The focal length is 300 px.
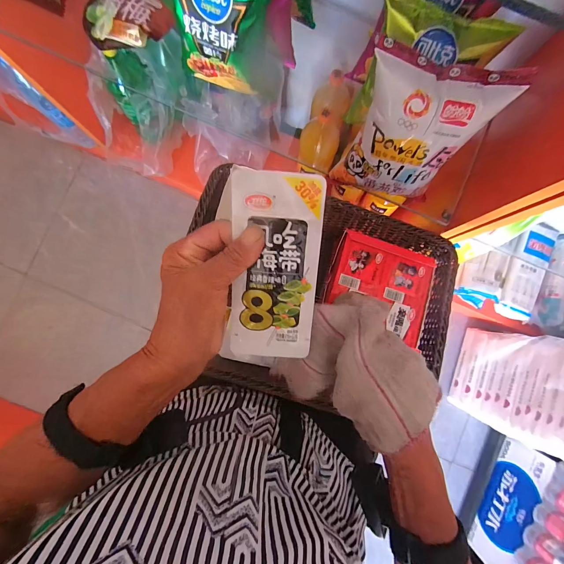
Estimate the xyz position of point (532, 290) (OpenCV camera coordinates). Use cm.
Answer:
(69.9, 2.3, 84.7)

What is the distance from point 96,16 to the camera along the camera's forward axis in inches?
19.62

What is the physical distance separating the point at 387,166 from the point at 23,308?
118.9 centimetres

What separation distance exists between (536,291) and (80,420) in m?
1.066

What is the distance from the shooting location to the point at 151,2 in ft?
1.665

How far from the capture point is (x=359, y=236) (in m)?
0.447

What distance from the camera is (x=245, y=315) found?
25.9 centimetres

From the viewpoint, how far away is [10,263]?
1.053 meters

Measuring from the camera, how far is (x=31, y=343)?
101.0 cm

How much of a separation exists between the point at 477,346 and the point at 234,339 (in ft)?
3.050

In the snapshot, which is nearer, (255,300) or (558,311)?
(255,300)

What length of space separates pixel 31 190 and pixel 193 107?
72.9 centimetres

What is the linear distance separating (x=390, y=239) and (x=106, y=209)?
953mm

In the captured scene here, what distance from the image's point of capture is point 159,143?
0.812 m

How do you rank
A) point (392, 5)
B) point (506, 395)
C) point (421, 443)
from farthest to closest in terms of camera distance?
point (506, 395), point (392, 5), point (421, 443)

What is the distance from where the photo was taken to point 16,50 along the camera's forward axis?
1.865ft

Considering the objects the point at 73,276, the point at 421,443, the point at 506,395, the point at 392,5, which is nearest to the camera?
the point at 421,443

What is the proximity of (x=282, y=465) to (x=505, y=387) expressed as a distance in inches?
31.51

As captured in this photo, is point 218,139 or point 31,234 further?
point 31,234

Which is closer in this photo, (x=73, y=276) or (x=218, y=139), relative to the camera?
(x=218, y=139)

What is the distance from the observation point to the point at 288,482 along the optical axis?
31.7 cm

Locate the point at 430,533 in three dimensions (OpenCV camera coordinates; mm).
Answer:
(127, 215, 260)

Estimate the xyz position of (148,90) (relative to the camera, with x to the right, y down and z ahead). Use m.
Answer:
(-0.327, -0.469, 0.744)
